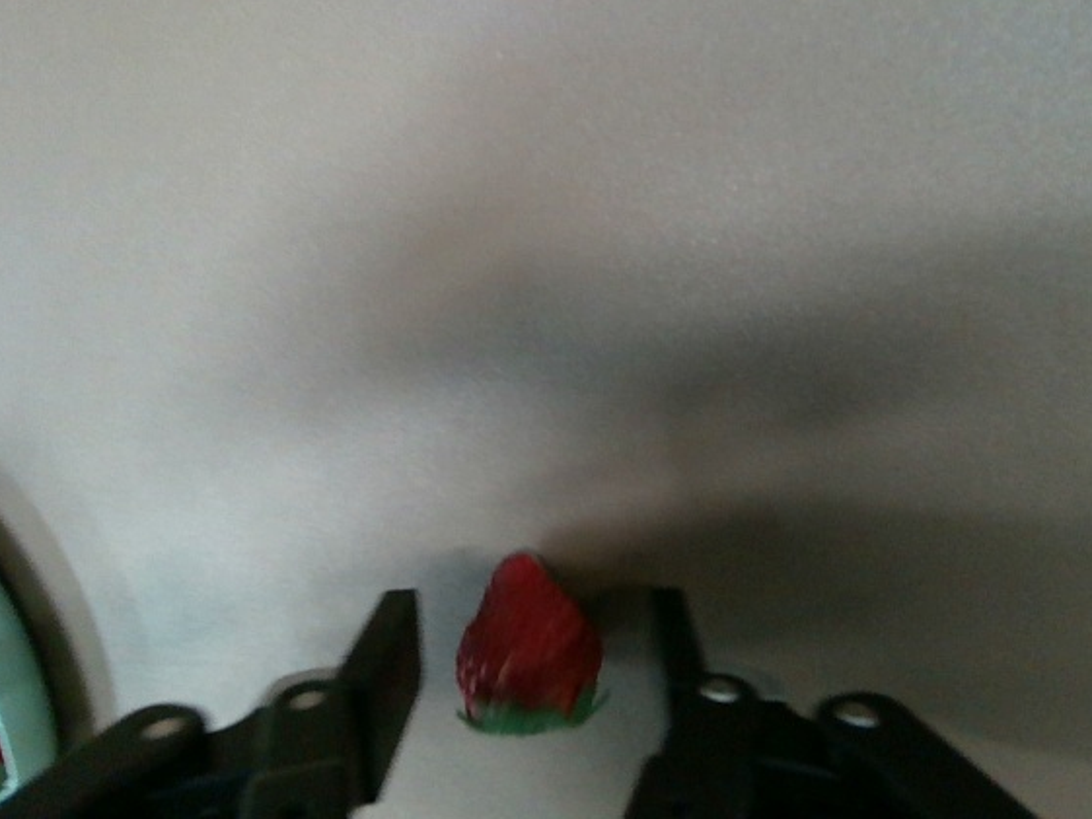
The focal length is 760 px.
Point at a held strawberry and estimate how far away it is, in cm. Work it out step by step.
Pixel: (530, 652)
Edge pixels: (529, 553), (529, 734)
Size in the image = 734 - 553 = 181 px
Real size ~ 3.8 cm
Distance = focal length * real size / size in the image = 760 * 3.8 / 181 = 16.0 cm
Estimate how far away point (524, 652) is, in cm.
15.5
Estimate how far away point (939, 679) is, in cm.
13.4
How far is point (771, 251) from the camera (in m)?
0.132
